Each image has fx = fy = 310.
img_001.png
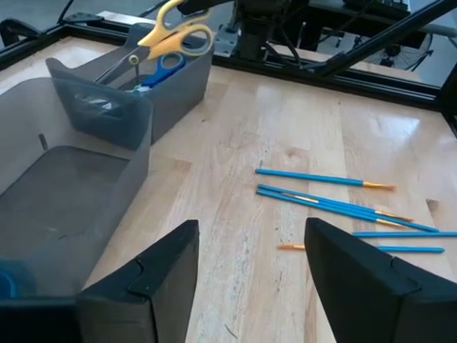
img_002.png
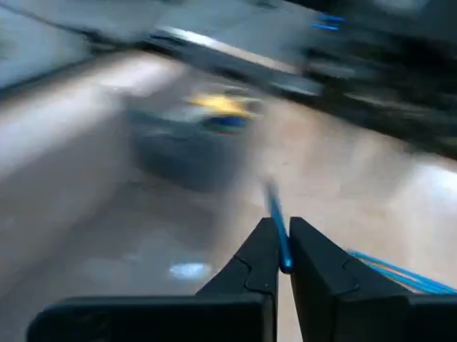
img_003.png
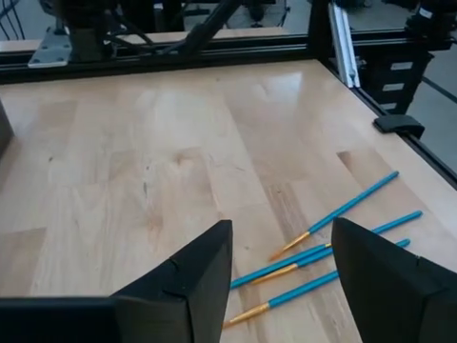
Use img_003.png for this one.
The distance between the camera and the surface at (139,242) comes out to 24.9cm.
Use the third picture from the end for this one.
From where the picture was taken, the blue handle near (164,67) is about 42.5cm away.
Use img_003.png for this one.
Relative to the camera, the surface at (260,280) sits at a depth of 22.1cm.
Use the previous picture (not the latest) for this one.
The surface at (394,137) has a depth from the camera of 51.5cm.
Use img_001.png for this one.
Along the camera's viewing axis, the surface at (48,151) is 34.5cm out.
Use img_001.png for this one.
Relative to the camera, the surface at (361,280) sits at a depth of 7.0cm.
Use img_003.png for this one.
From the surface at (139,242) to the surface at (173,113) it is 19.4cm.
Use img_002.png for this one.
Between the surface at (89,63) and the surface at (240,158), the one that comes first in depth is the surface at (240,158).
